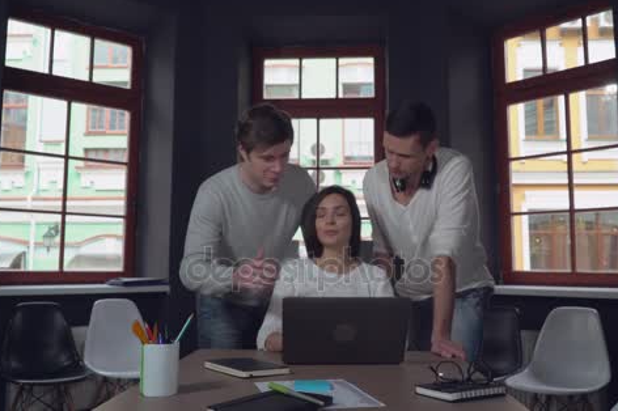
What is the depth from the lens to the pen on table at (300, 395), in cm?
123.0
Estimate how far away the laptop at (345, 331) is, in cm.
162.6
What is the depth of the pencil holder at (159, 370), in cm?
130.6
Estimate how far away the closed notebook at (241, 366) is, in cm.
154.5
